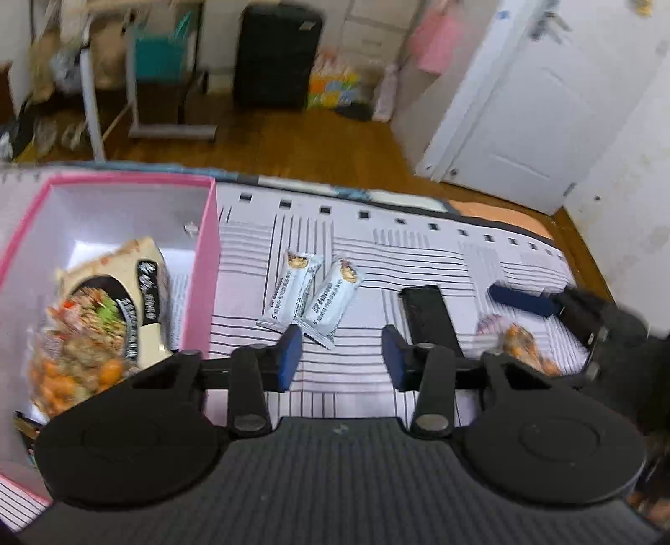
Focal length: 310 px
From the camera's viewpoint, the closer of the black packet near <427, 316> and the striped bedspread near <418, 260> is the black packet.
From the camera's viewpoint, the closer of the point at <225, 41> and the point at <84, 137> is the point at <84, 137>.
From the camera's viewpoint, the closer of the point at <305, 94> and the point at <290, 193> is the point at <290, 193>.
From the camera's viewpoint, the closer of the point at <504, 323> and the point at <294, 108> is the point at <504, 323>.
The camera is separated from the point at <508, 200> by 148.5 cm.
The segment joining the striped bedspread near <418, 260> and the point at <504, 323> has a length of 14.6 cm.
